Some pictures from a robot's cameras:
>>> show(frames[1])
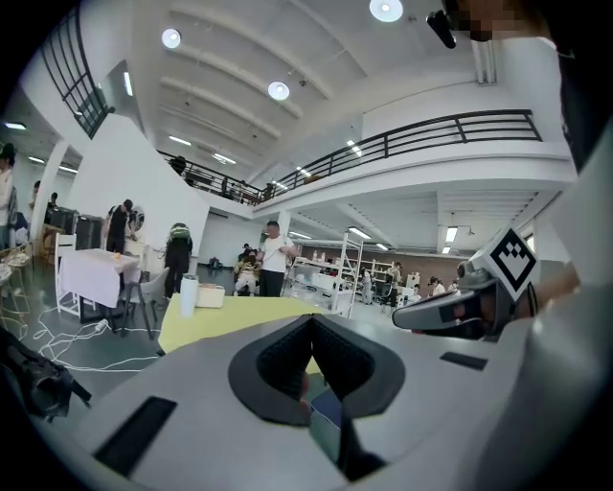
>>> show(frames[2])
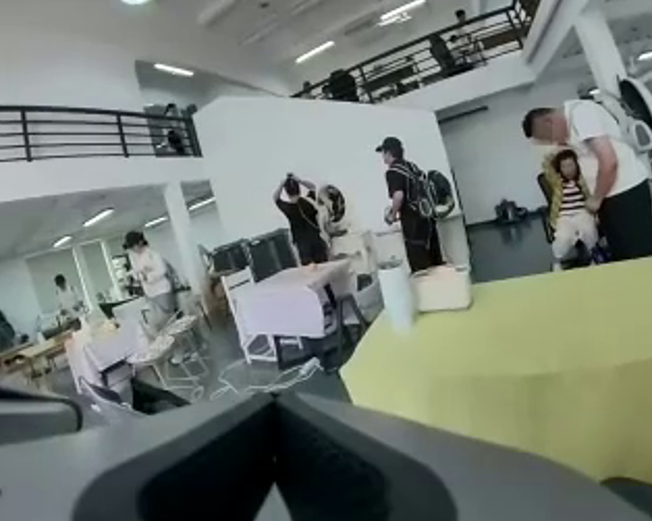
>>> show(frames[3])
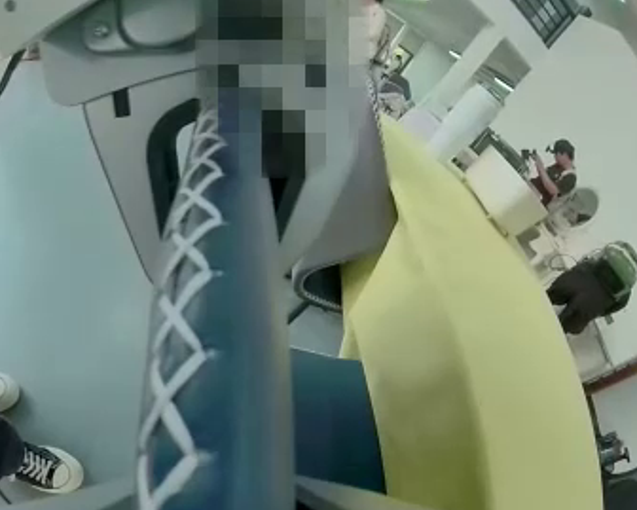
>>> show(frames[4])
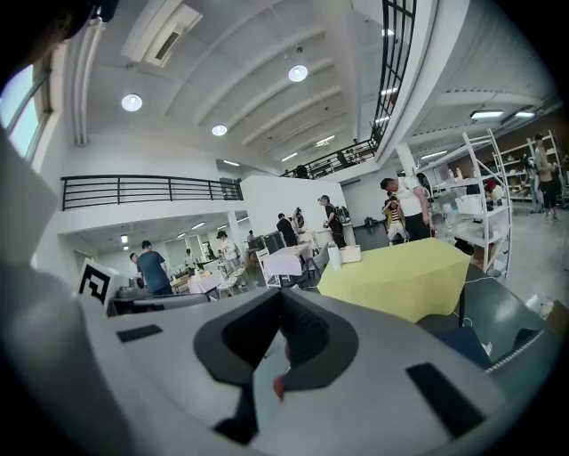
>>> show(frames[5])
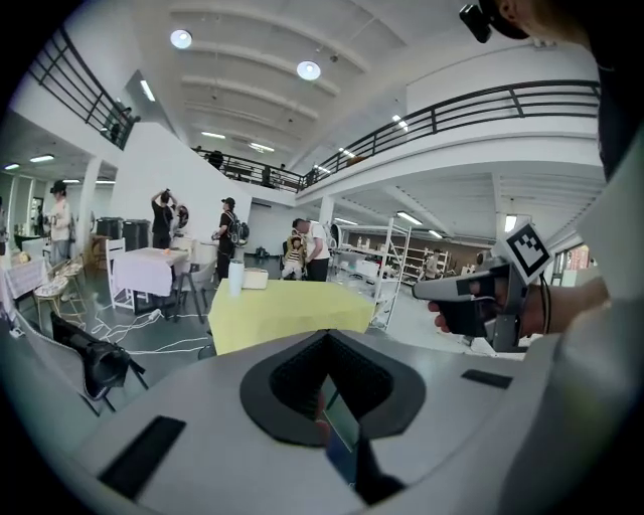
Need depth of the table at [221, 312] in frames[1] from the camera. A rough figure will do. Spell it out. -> Eighty-three centimetres.
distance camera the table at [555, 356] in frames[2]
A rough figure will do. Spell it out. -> Sixty-nine centimetres.
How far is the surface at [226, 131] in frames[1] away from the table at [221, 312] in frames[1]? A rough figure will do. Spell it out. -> Seven hundred eighty-five centimetres.
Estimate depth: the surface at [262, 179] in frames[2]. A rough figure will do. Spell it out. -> Five hundred three centimetres.
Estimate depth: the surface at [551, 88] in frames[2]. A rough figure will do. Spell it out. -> Four hundred eighty-eight centimetres.
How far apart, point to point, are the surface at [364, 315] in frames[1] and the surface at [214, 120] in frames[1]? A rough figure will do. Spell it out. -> Nine hundred eighty centimetres.
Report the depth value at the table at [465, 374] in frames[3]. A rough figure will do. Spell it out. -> Twenty-six centimetres.
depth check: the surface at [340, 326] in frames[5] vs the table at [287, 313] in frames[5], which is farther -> The surface at [340, 326] in frames[5].
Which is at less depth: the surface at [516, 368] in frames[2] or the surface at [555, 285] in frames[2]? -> The surface at [516, 368] in frames[2].
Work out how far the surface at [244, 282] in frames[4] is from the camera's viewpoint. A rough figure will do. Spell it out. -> Three hundred fifty-four centimetres.
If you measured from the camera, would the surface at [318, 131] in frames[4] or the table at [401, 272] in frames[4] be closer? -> The table at [401, 272] in frames[4].
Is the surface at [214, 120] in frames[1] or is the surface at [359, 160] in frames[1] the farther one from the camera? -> The surface at [214, 120] in frames[1].
